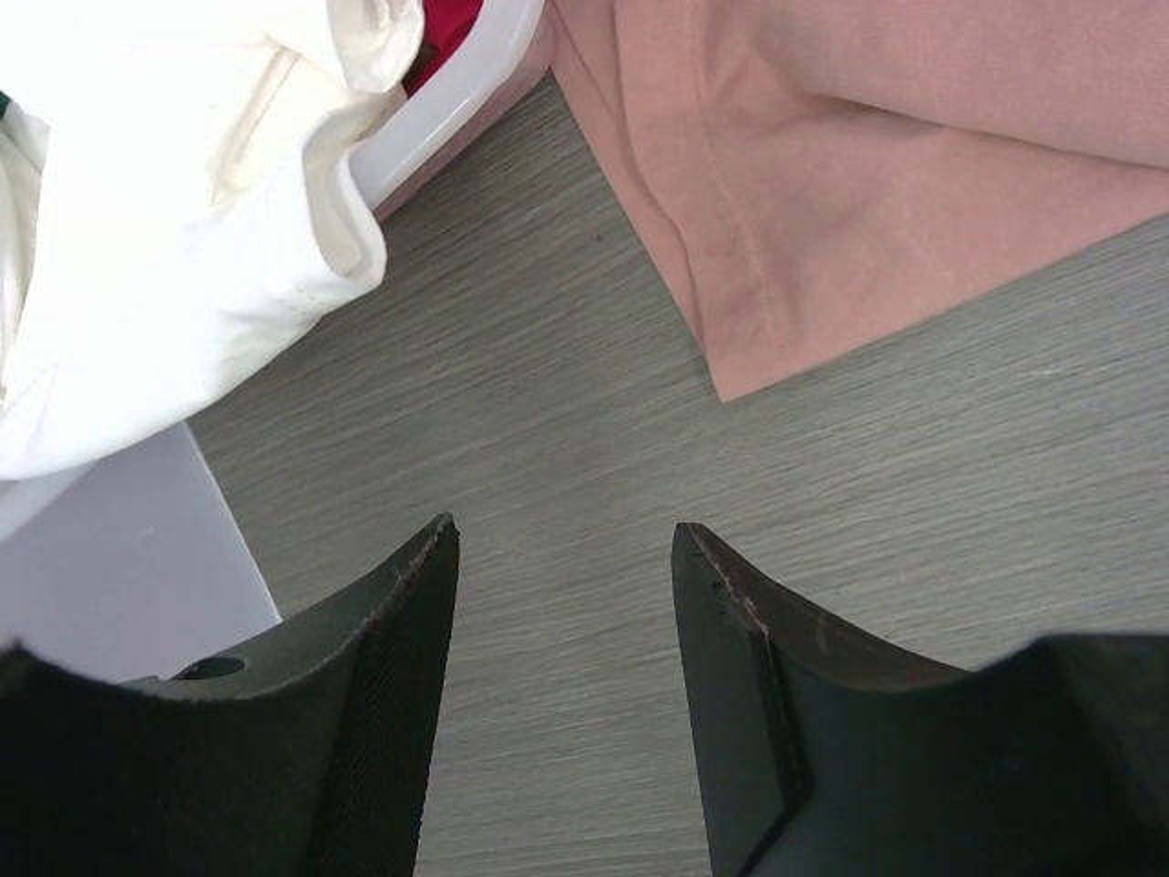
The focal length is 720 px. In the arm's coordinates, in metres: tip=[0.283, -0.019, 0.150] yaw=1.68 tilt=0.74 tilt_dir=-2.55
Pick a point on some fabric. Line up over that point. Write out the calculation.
Fabric: at (830, 169)
Spot straight below the gripper: (713, 411)
Error right in the image ~ 0.036 m
Error up in the image ~ 0.085 m
Image right, in the arm's axes = (cos(yaw), sin(yaw)) = (cos(1.68), sin(1.68)) = (-0.109, 0.994)
Image up, in the arm's axes = (-sin(yaw), cos(yaw)) = (-0.994, -0.109)
Move = error right * image right + error up * image up = 0.036 * (-0.109, 0.994) + 0.085 * (-0.994, -0.109) = (-0.088, 0.027) m
New position = tip + move = (0.283, -0.019) + (-0.088, 0.027) = (0.195, 0.008) m
Length of the move = sqrt((-0.088)**2 + 0.027**2) = 0.092 m
Lined up before the move (within 0.02 m)? 0.092 >= 0.02, so no
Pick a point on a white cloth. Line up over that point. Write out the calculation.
White cloth: at (205, 227)
Spot straight below the gripper: (713, 411)
Error right in the image ~ -0.111 m
Error up in the image ~ 0.063 m
Image right, in the arm's axes = (cos(yaw), sin(yaw)) = (cos(1.68), sin(1.68)) = (-0.109, 0.994)
Image up, in the arm's axes = (-sin(yaw), cos(yaw)) = (-0.994, -0.109)
Move = error right * image right + error up * image up = -0.111 * (-0.109, 0.994) + 0.063 * (-0.994, -0.109) = (-0.051, -0.117) m
New position = tip + move = (0.283, -0.019) + (-0.051, -0.117) = (0.232, -0.136) m
Length of the move = sqrt((-0.051)**2 + (-0.117)**2) = 0.128 m
Lined up before the move (within 0.02 m)? 0.128 >= 0.02, so no
